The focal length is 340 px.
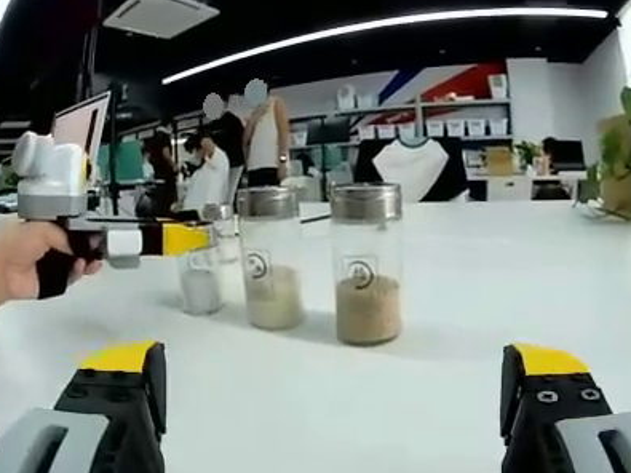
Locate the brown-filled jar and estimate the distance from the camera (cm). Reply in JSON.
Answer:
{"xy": [368, 266], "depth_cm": 24.0}

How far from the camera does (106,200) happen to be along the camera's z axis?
1.79 m

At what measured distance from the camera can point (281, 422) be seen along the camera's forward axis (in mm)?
172

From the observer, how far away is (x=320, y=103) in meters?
4.90

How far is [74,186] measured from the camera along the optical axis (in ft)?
0.76

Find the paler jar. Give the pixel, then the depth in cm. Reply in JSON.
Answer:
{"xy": [273, 256], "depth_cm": 27.7}

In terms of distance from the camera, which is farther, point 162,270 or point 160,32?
point 160,32

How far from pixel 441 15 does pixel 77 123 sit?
138.13 inches

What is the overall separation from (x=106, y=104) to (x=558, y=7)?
422.0cm

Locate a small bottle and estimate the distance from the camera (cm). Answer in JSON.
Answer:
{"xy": [200, 269], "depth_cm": 32.0}

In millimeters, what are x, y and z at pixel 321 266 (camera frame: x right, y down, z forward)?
(9, 42, 478)

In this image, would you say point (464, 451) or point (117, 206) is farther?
point (117, 206)

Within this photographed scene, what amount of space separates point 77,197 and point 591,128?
524.5cm

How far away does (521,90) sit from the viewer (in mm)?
3804

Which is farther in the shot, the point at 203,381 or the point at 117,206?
the point at 117,206

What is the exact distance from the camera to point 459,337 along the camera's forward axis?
0.809 feet

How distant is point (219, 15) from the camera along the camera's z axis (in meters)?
3.00

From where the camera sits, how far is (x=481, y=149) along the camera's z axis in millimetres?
4227

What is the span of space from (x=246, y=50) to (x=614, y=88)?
4.70 metres

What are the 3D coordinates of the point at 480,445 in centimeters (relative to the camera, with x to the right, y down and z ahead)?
(8.0, 10.8, 13.4)
